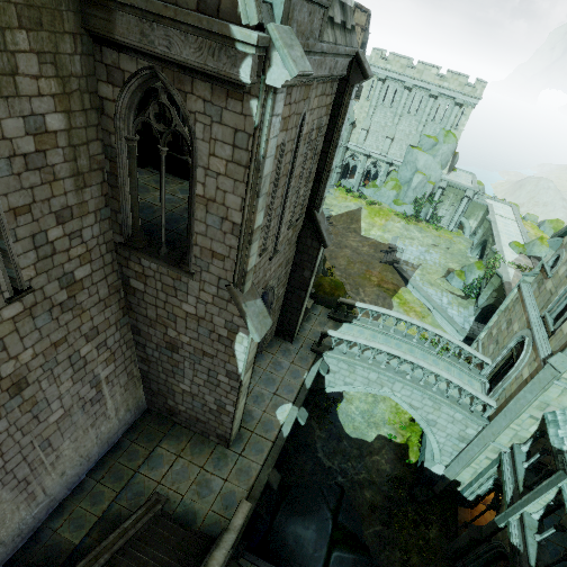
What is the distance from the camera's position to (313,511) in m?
18.3

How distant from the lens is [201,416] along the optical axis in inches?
518

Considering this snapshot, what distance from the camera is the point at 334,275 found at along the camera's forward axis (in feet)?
118

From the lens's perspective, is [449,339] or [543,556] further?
[449,339]

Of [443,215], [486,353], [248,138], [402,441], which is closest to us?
[248,138]

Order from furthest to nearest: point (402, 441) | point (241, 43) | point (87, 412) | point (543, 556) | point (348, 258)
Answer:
point (348, 258), point (402, 441), point (543, 556), point (87, 412), point (241, 43)

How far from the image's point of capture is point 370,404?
24.0 meters

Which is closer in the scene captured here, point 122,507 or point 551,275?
point 122,507

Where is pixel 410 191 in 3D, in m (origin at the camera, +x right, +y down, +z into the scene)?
(16.55, -11.80, 46.56)

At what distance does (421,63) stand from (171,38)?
45171 mm

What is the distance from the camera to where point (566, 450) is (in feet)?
42.5

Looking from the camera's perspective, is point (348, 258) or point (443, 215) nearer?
point (348, 258)

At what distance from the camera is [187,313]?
1067 cm

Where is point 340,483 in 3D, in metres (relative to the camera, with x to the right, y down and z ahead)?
(3.28, 11.40, 19.73)

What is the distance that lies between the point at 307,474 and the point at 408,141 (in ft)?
139

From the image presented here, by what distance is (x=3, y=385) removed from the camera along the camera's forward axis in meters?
8.45

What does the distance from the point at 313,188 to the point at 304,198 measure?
0.72m

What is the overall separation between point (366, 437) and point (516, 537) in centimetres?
967

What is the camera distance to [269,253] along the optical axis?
12502 millimetres

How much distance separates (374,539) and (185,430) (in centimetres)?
1188

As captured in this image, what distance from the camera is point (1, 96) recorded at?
658 centimetres

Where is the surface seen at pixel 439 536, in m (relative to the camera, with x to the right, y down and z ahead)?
(8.22, 13.30, 17.75)

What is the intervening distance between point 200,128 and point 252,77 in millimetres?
1623
